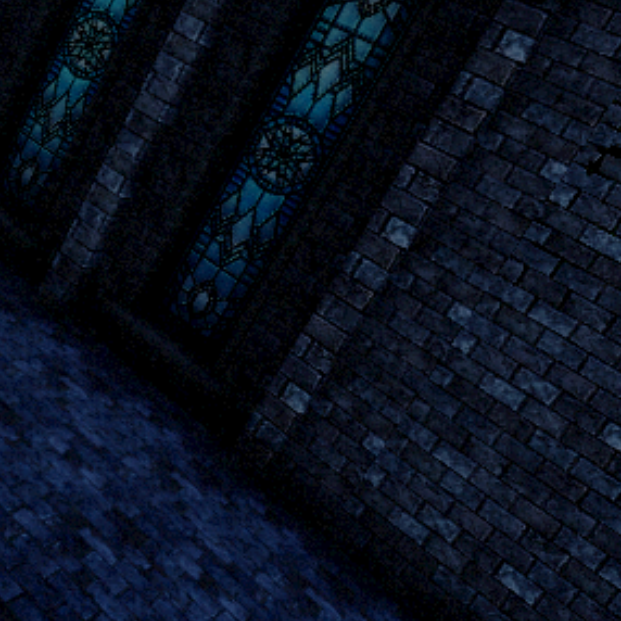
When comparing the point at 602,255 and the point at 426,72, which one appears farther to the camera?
the point at 426,72

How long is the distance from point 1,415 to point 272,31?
4.72m

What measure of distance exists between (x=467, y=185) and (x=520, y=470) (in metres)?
2.55

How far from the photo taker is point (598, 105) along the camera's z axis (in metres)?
6.38

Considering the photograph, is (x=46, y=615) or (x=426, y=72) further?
(x=426, y=72)

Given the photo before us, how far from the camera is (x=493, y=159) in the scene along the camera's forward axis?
261 inches

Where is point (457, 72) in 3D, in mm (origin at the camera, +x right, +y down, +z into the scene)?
(1362, -2326, 6842)

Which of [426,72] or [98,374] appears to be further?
[98,374]

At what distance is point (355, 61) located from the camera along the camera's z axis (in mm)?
7317

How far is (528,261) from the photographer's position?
6653mm

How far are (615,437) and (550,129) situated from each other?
266 cm

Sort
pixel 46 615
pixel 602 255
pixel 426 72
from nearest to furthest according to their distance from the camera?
pixel 46 615, pixel 602 255, pixel 426 72

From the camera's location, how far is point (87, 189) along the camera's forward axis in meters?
8.07

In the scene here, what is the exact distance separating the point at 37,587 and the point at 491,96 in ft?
17.8

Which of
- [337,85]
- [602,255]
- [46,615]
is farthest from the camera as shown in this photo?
[337,85]

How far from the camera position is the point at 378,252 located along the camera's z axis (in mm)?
6922

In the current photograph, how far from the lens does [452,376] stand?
6920mm

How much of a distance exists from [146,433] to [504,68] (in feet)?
15.8

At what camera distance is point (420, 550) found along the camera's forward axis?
715cm

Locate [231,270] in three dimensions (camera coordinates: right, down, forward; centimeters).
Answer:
(-94, -49, 790)

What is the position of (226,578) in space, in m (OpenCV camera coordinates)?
(-0.72, 2.09, 5.84)

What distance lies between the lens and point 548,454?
22.2 feet

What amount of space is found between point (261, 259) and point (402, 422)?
2.23m
